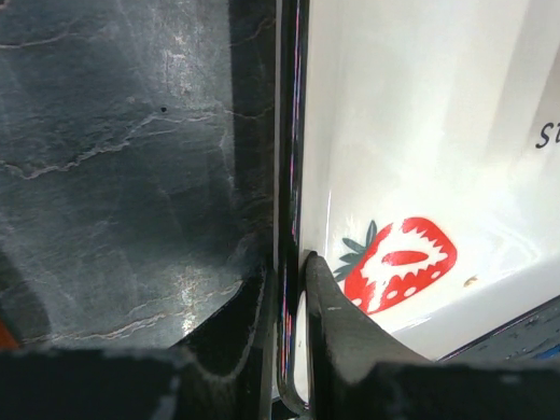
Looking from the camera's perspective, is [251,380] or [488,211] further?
[488,211]

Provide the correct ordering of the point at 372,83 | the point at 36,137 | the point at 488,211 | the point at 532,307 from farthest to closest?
the point at 532,307, the point at 488,211, the point at 372,83, the point at 36,137

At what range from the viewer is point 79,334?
13.1 centimetres

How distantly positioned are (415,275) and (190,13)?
0.136 meters

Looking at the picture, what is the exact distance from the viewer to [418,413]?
0.033 m

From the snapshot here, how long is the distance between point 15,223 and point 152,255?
3.4 cm

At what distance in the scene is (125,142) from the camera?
0.357 feet

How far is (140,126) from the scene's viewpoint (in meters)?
0.108

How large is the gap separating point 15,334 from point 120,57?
0.250 feet

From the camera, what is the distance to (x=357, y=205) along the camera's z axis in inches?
6.02

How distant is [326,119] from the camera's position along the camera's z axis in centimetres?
13.0

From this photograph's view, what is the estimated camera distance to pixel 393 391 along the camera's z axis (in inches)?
1.47

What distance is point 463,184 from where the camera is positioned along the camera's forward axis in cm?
17.5

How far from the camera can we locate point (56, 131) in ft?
0.331

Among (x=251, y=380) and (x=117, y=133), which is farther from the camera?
(x=117, y=133)

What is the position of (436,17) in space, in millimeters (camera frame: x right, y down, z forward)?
(44, -54, 130)

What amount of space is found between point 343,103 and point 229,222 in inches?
1.83

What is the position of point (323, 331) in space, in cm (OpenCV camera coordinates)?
(0.8, 2.3, 8.8)

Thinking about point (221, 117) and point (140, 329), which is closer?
point (221, 117)

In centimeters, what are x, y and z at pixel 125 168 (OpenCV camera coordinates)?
(-3.7, -1.0, 11.2)

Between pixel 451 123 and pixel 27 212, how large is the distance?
128 millimetres

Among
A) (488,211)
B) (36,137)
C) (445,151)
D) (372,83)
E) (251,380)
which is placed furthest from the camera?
(488,211)

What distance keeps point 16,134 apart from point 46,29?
2.2cm
